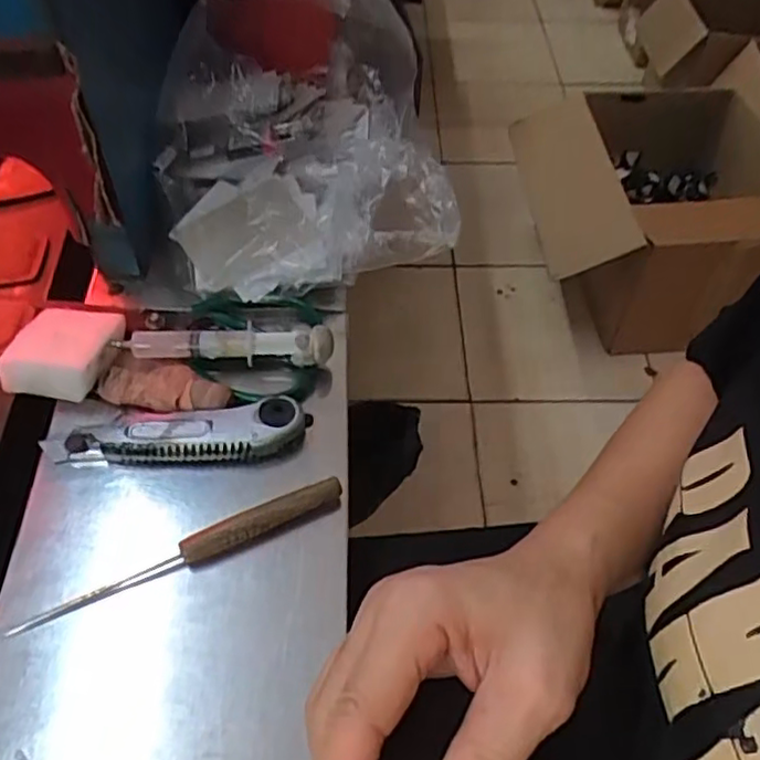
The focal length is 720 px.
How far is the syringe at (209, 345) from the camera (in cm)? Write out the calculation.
Opposite edges: (112, 344), (334, 344)
Actual size across the view ≈ 15.3 cm
Size in pixels = 334 − 112 = 222 px
Distance = focal length × actual size ÷ size in pixels = 720 × 15.3 ÷ 222 = 49.6 cm
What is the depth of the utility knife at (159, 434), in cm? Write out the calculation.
Opposite edges: (45, 455), (311, 422)
Actual size across the view ≈ 17.1 cm
Size in pixels = √((311 − 45)² + (455 − 422)²) = 268 px
Distance = focal length × actual size ÷ size in pixels = 720 × 17.1 ÷ 268 = 45.9 cm
